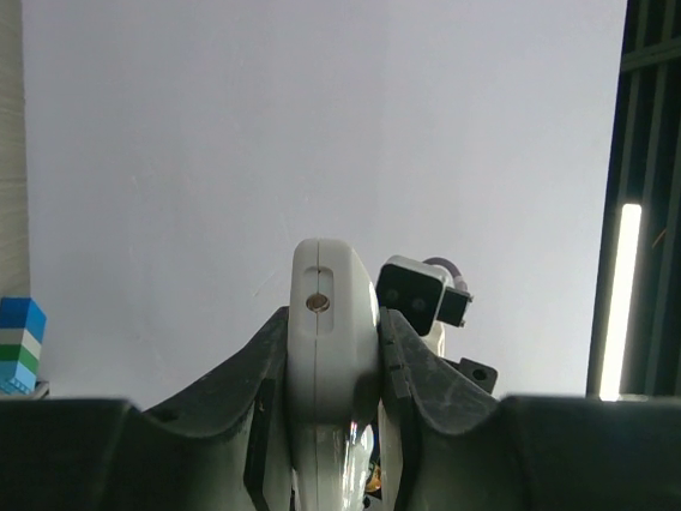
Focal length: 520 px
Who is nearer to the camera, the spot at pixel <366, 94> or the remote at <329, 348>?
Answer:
The remote at <329, 348>.
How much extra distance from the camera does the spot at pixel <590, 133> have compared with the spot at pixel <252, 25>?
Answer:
Approximately 15 cm.
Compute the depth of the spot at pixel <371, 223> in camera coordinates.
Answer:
Approximately 82 cm.
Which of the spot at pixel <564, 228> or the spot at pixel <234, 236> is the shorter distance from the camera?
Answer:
The spot at pixel <234, 236>.
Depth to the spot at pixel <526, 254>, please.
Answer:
Approximately 89 cm.
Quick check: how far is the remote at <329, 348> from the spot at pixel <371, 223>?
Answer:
Approximately 72 cm.
